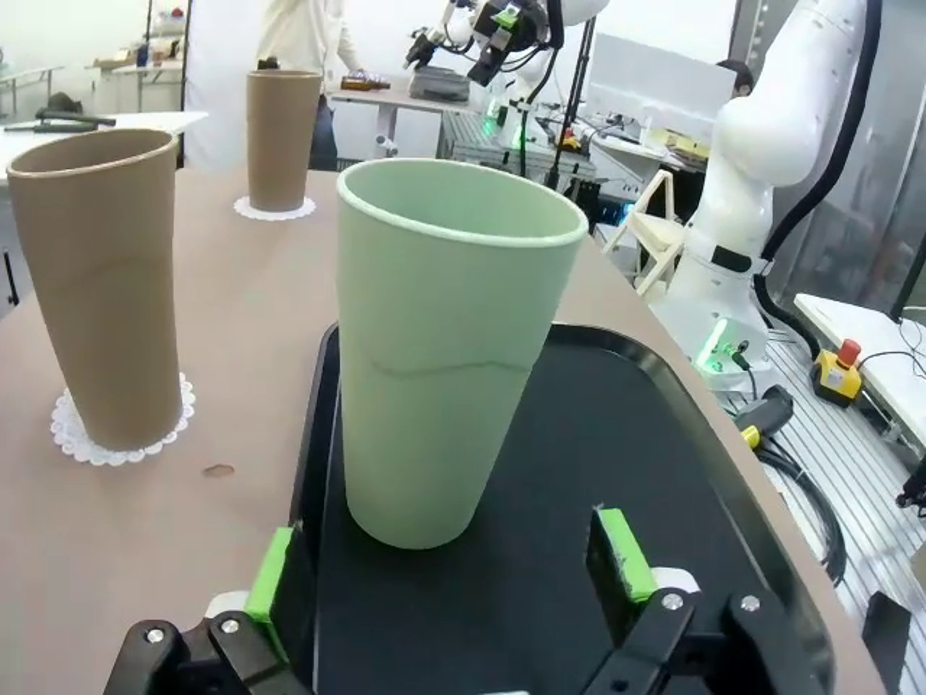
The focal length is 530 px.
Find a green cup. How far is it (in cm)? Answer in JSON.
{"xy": [450, 348], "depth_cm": 15.5}
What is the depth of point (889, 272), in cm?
211.7
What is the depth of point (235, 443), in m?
0.271
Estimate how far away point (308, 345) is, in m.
0.363
